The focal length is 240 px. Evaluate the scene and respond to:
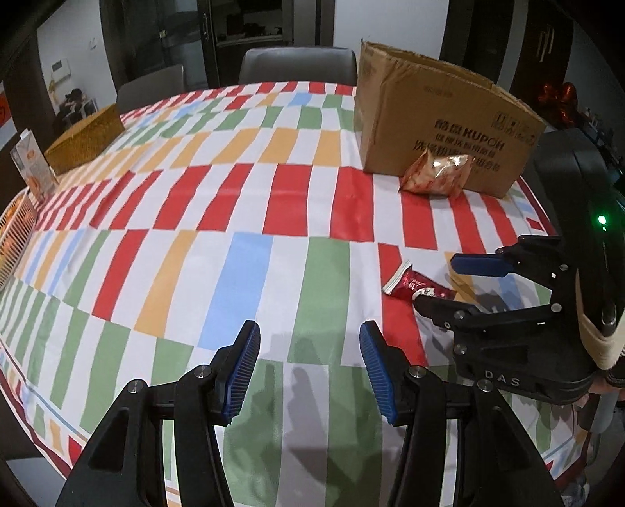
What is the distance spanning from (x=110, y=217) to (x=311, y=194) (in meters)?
0.27

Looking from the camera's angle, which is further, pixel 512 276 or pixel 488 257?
pixel 512 276

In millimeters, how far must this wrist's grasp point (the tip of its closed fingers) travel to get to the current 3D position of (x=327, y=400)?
59

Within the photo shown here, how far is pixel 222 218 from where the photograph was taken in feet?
0.76

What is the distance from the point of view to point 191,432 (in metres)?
0.04

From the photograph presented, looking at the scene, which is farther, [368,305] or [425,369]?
[368,305]

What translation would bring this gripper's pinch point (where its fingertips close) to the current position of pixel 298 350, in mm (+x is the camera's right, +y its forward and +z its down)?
(-8, 32, 25)

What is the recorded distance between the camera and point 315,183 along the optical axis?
0.854 feet

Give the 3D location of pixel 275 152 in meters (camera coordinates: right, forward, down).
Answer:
(-0.046, 0.297, -0.153)

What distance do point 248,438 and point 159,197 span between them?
0.925 ft

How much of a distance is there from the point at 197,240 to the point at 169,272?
0.139 ft

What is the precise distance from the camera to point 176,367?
0.493 feet

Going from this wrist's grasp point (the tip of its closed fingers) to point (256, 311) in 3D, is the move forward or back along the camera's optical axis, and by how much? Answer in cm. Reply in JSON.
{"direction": "forward", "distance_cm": 4.7}

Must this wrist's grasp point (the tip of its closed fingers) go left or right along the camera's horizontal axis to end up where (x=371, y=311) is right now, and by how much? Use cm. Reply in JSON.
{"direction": "right", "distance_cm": 4.8}

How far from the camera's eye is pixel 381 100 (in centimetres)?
18.9

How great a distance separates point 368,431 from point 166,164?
0.41 m

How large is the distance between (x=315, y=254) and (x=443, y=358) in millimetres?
139

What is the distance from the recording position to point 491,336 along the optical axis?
9.8cm

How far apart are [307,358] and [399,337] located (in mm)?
71

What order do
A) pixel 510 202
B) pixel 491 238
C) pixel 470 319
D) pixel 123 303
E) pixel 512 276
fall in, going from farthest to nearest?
pixel 510 202 > pixel 491 238 > pixel 512 276 > pixel 123 303 > pixel 470 319

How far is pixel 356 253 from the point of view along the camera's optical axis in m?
0.21

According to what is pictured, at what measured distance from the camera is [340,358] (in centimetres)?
16.0

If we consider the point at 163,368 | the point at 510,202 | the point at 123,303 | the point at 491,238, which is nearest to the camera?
the point at 163,368

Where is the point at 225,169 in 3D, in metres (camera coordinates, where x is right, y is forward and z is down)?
(-0.107, 0.277, -0.122)

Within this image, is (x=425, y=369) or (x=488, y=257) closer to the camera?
(x=425, y=369)

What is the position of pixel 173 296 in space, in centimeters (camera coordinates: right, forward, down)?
(-11.7, 18.2, 2.7)

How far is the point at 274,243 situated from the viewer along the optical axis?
21.3cm
